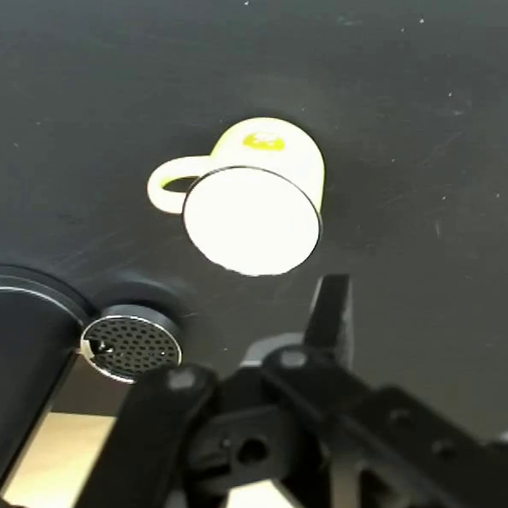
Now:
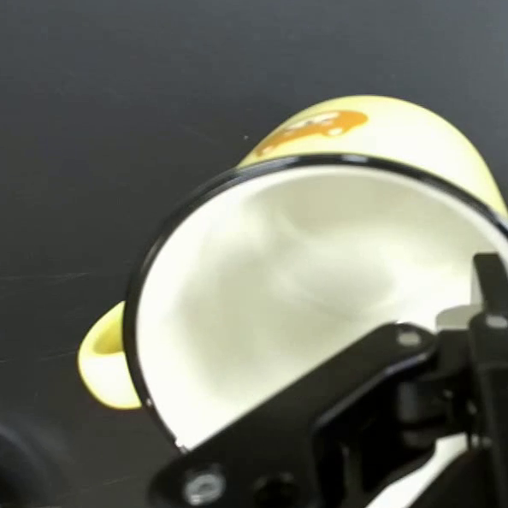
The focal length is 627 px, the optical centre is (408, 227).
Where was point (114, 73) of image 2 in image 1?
[147, 107]
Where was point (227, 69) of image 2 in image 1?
[200, 92]
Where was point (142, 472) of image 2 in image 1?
[230, 288]
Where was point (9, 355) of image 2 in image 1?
[146, 248]
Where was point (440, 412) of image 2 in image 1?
on the gripper
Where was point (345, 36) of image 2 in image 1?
[252, 62]
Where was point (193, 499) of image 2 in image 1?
on the gripper
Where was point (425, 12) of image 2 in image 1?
[287, 41]
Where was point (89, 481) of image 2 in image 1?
[206, 298]
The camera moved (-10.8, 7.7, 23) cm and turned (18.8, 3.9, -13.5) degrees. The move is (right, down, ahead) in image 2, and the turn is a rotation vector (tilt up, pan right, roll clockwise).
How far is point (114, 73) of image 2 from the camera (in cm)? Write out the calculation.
Same point in image 1: (147, 107)
Lens distortion: small
Corrected for the turn = (147, 107) rotated by (-18.8, -3.9, 13.5) degrees = (114, 249)
Disparity in y = 249 - 73 = 176 px
Pixels from centre = 249 - 227 = 22 px
Depth = (focal length * move down - pixels from centre * move ahead) / disparity = (627 * 7.7 - 22 * 23) / 176 = (4827.9 - 506) / 176 = 4321.9 / 176 = 24.6 cm
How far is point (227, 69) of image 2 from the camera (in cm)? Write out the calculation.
Same point in image 1: (200, 92)
Lens distortion: small
Corrected for the turn = (200, 92) rotated by (-18.8, -3.9, 13.5) degrees = (172, 248)
Disparity in y = 248 - 69 = 179 px
Pixels from centre = 248 - 227 = 21 px
Depth = (focal length * move down - pixels from centre * move ahead) / disparity = (627 * 7.7 - 21 * 23) / 179 = (4827.9 - 483) / 179 = 4344.9 / 179 = 24.3 cm
